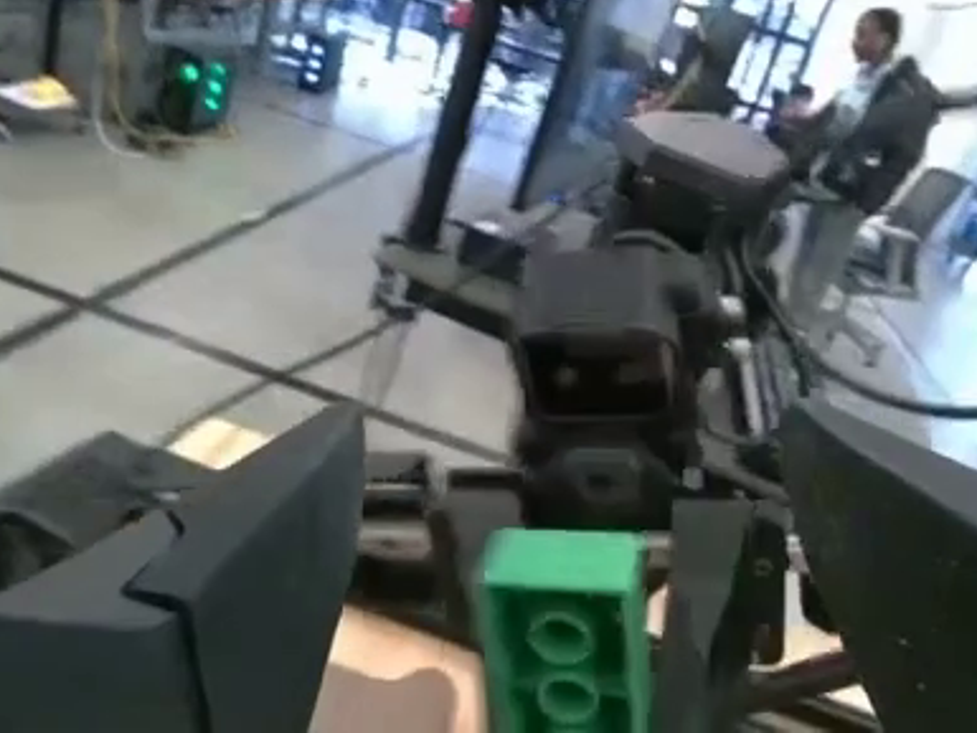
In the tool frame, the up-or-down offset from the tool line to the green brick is 0.070 metres down.
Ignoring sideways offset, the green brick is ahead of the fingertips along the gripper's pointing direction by 0.046 metres.
